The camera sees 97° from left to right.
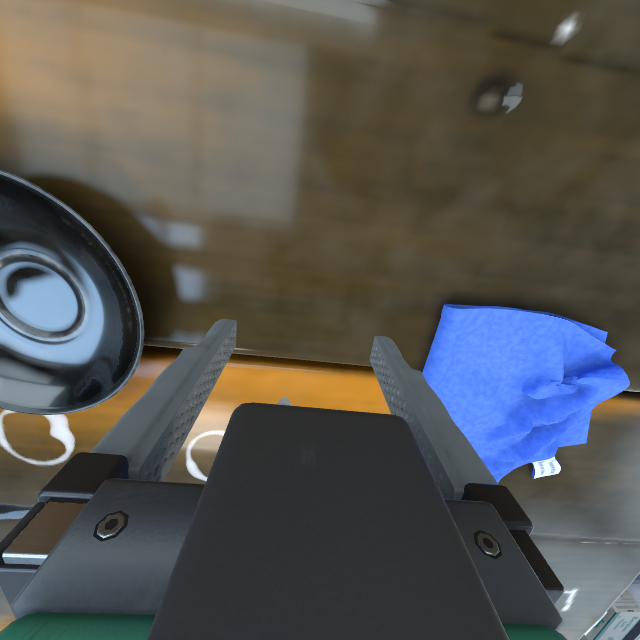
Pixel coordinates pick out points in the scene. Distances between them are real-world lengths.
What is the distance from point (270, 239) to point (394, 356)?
0.127 m

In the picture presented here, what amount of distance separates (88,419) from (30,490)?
0.124 metres

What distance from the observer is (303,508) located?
3.2cm

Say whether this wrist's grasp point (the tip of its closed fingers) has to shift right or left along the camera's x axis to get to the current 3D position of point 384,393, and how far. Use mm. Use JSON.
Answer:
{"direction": "right", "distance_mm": 40}

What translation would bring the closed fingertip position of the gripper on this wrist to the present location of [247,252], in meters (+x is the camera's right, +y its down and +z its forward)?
(-0.046, -0.063, 0.044)

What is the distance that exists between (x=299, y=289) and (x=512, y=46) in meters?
0.204

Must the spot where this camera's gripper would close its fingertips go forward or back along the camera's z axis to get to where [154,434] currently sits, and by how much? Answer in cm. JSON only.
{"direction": "back", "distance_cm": 8.9}

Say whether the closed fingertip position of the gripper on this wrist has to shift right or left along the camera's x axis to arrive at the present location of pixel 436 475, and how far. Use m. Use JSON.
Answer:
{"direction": "right", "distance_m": 0.043}

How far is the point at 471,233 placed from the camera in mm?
212

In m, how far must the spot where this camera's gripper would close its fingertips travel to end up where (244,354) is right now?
0.112

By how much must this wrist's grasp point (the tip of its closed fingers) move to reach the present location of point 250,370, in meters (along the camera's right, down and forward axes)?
(-0.053, 0.033, 0.081)

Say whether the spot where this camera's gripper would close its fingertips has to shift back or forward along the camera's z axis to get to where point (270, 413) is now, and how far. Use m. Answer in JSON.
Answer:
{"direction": "back", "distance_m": 0.122}

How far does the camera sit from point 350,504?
33mm

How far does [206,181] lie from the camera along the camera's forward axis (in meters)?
0.193

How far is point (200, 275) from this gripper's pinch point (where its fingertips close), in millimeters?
108

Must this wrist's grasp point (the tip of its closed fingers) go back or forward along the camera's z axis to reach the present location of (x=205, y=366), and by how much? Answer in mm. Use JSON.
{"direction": "back", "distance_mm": 54}

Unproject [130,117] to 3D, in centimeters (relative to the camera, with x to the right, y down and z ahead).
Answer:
(-12.1, -12.9, 17.8)

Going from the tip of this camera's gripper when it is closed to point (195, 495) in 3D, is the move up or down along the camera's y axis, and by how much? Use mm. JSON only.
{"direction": "down", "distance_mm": 21}

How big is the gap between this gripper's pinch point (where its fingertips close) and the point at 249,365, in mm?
101

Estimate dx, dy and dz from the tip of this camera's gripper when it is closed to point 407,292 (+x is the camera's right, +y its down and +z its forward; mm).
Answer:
(80, -35, 60)
